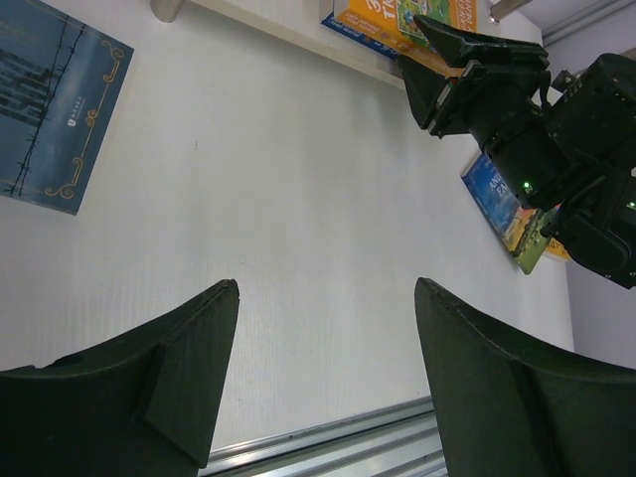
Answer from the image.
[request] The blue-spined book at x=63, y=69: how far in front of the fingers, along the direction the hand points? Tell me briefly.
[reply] The blue-spined book at x=63, y=69 is 0.199 metres ahead.
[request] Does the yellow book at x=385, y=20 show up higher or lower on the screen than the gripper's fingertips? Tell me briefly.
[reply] The yellow book at x=385, y=20 is higher in the image.
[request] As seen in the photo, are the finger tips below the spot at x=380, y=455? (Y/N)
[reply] N.
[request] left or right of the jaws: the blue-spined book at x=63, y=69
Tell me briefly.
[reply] The answer is left.
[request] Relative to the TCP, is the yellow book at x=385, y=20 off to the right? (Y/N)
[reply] Y
